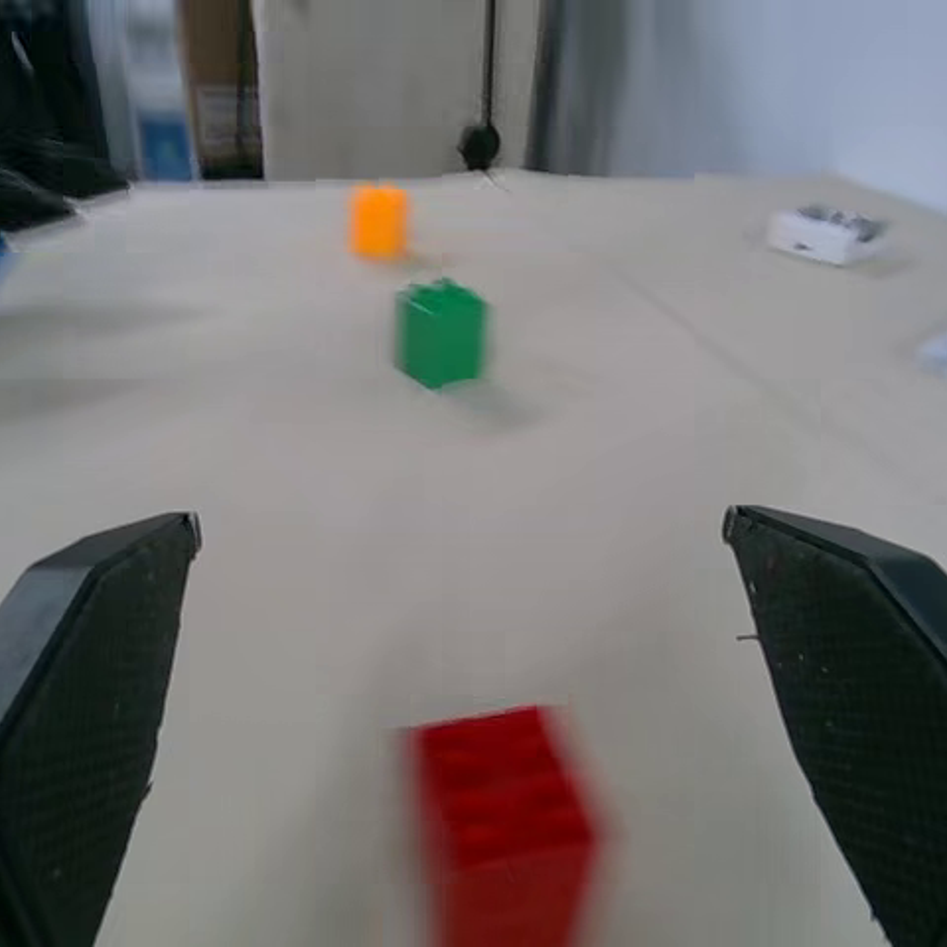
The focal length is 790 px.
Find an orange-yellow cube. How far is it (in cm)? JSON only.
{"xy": [377, 208], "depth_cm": 53.3}
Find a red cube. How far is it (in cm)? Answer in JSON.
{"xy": [509, 837], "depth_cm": 13.8}
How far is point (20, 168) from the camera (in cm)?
36.7
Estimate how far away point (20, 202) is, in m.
0.363
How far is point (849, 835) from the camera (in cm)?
7.5
